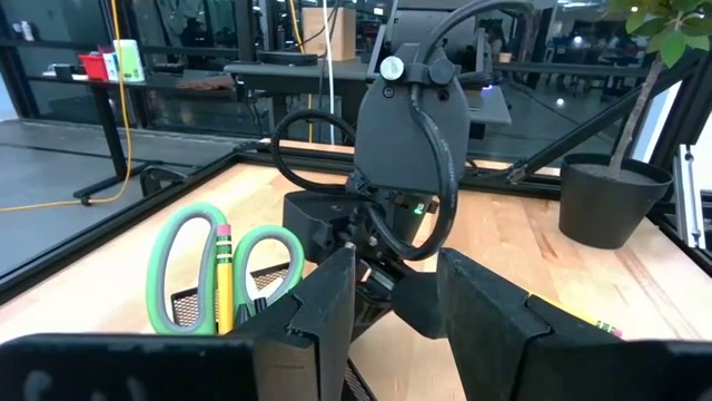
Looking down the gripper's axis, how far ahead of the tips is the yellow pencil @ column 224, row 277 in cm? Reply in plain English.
Ignoring sideways offset, the yellow pencil @ column 224, row 277 is ahead of the fingertips along the tool axis by 6.0 cm.

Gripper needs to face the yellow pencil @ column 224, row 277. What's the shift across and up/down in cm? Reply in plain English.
To face the yellow pencil @ column 224, row 277 head-on, the hand should translate 7.8 cm to the left and 4.1 cm down.

